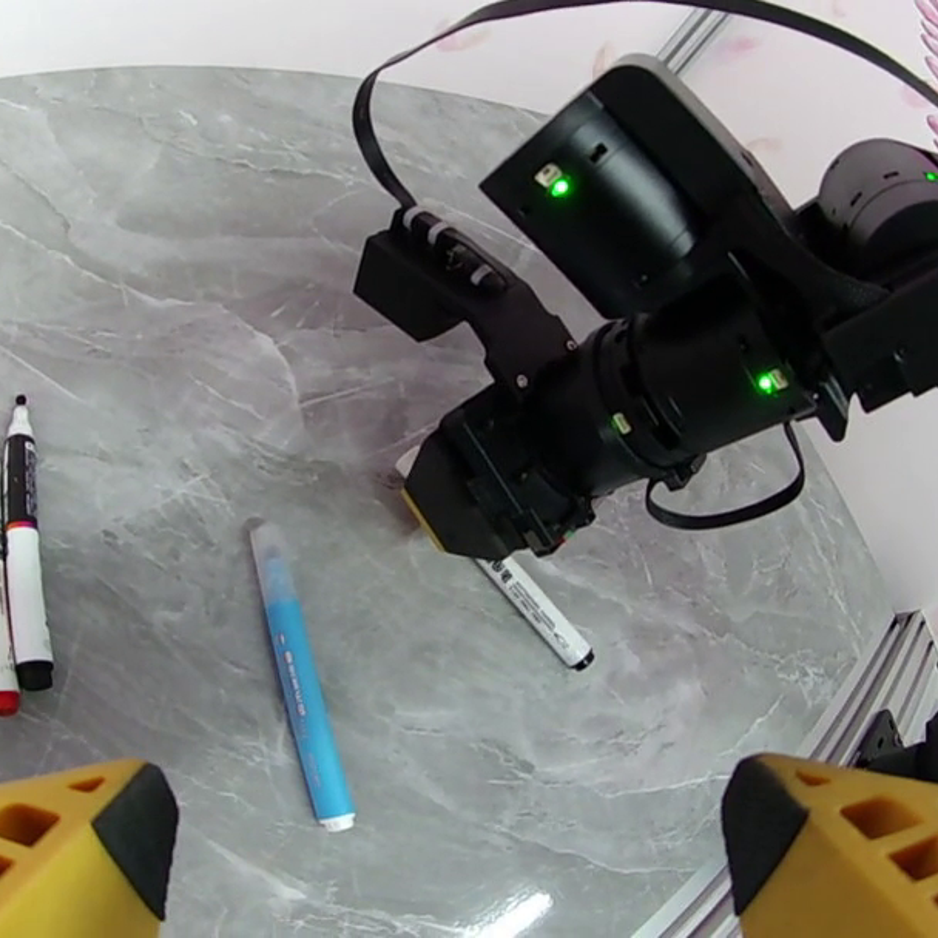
If the arm on the image's right takes whichever of the two is further right, which does it take, the blue pen near (300,681) or the white pen near (539,611)?
the white pen
If the arm jogs its gripper a bit to the left in the camera image, does that move it away from or toward the blue pen near (300,681)?
toward
